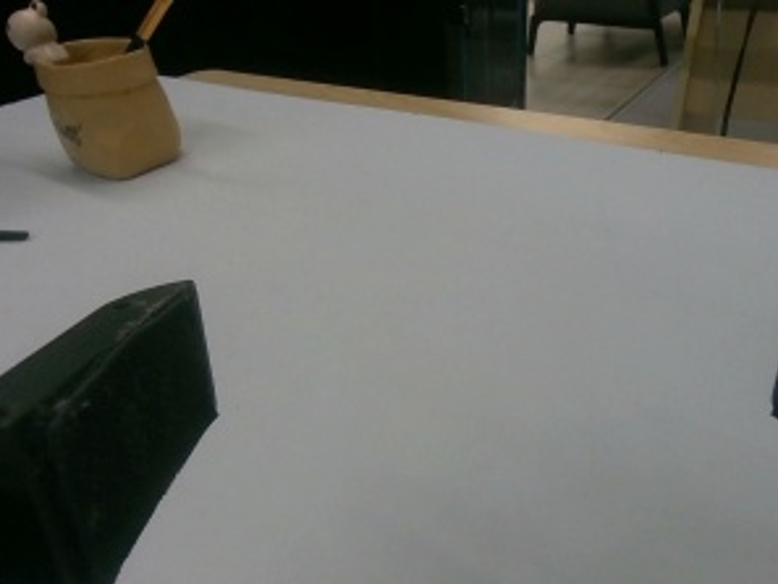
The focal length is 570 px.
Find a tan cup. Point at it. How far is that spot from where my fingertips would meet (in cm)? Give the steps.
Where the fingertips would meet: pixel (497, 347), depth ~ 11.2 cm
Tan cup: pixel (116, 124), depth ~ 37.5 cm
Ahead = object depth - fingertip depth = 37.5 - 11.2 = 26.3 cm
Right of the fingertips ~ -23.1 cm
Down from the fingertips ~ -13.2 cm
Straight-line distance = sqrt(ahead**2 + right**2 + down**2) = sqrt(26.3**2 + (-23.1)**2 + (-13.2)**2) = 37.4 cm
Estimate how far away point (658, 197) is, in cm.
33.2
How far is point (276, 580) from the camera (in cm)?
16.0
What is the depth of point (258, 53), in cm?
139.3
